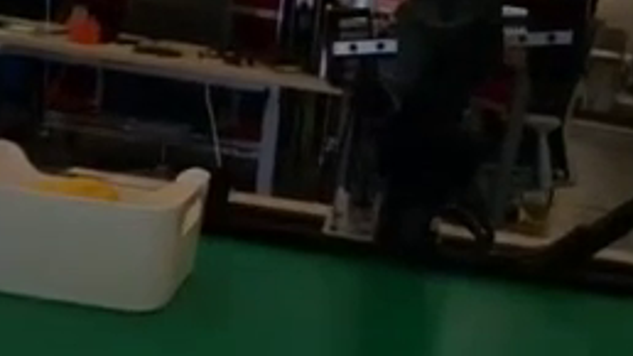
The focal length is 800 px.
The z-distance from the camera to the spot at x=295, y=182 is 306.1 cm.
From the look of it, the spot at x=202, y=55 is 295.2 cm from the camera.
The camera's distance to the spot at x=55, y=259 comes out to 56.6 cm.
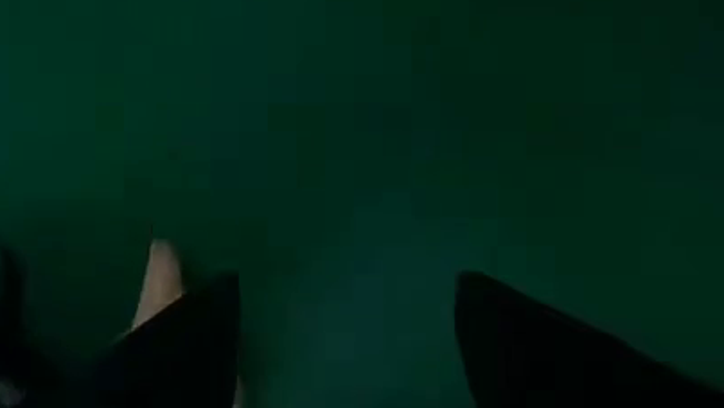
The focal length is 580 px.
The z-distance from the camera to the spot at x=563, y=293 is 19.5 cm.
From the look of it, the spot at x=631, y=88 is 18.1 cm from the camera.
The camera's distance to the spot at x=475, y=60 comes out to 18.2 cm.
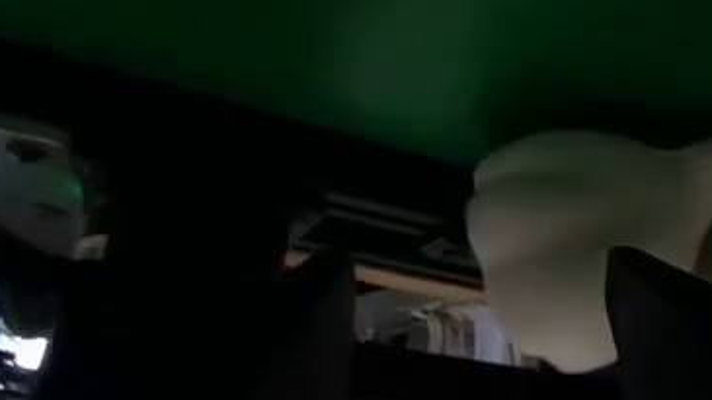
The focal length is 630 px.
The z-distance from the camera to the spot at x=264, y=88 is 17.2 cm.
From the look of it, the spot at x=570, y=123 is 16.4 cm from the camera.
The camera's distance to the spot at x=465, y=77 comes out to 15.1 cm.
